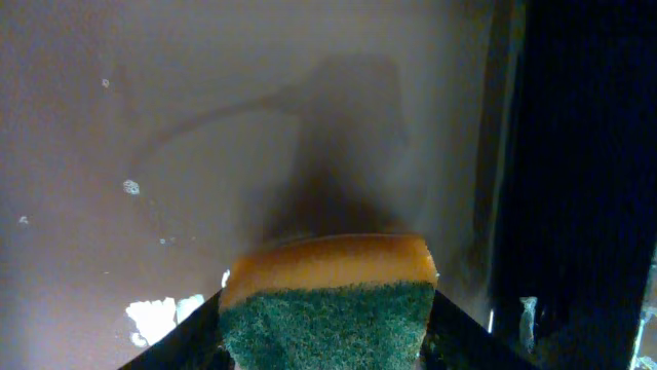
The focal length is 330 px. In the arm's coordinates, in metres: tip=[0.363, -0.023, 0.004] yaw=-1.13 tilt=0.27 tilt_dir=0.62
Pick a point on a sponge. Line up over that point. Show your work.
Sponge: pixel (326, 298)
Spot straight below the gripper: (326, 303)
Gap right in the picture ≈ 0.001 m
Gap up in the picture ≈ 0.013 m
Picture right, in the arm's axes = (cos(yaw), sin(yaw)) = (cos(-1.13), sin(-1.13)) = (0.427, -0.904)
Picture up, in the arm's axes = (-sin(yaw), cos(yaw)) = (0.904, 0.427)
Move = gap right × picture right + gap up × picture up = 0.001 × (0.427, -0.904) + 0.013 × (0.904, 0.427) = (0.012, 0.005) m
Goal = tip + move = (0.363, -0.023) + (0.012, 0.005) = (0.375, -0.018) m
Distance to move = √(0.012² + 0.005²) = 0.013 m
Lined up already (within 0.02 m)? 0.013 < 0.02, so yes
